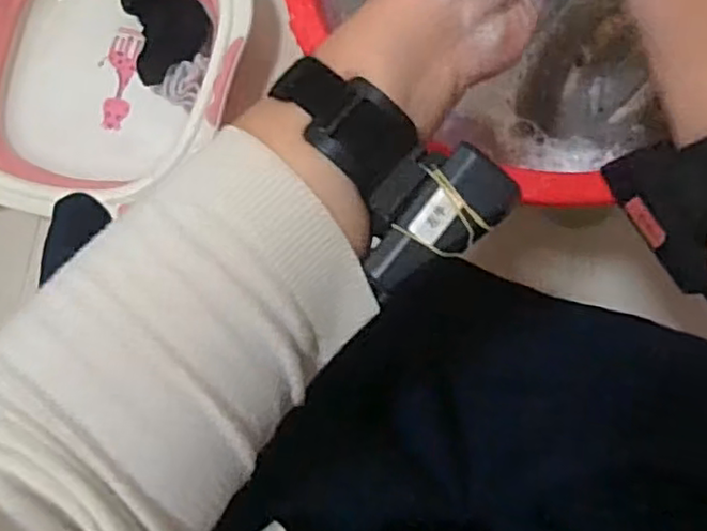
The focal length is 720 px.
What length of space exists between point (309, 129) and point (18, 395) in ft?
0.461

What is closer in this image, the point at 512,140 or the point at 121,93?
the point at 512,140

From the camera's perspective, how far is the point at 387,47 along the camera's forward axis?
28.4 centimetres

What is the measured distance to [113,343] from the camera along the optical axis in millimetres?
258

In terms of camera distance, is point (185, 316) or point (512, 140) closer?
point (185, 316)

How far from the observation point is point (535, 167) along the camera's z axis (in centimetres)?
47.5

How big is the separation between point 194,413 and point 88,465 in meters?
0.038

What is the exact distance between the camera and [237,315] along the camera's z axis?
26.9cm

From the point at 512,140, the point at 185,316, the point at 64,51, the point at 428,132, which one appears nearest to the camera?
the point at 185,316

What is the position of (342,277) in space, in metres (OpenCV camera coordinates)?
(-0.005, 0.004, 0.292)

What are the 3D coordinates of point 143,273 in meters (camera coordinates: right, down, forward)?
(-0.077, 0.002, 0.265)

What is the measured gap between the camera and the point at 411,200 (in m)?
0.292

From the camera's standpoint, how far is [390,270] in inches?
11.61

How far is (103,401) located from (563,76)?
0.345 m

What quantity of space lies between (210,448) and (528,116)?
0.306 metres

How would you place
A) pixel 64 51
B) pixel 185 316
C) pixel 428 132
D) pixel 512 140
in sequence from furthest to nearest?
pixel 64 51
pixel 512 140
pixel 428 132
pixel 185 316

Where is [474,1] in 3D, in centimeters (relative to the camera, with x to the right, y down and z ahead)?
(4.9, -10.9, 28.7)

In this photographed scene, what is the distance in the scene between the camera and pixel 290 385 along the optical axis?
30.0cm

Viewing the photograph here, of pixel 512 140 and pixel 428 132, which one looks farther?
pixel 512 140

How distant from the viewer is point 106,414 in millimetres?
255

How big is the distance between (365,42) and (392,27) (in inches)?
0.49

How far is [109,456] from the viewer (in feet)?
0.837

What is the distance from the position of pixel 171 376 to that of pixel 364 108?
12.3cm
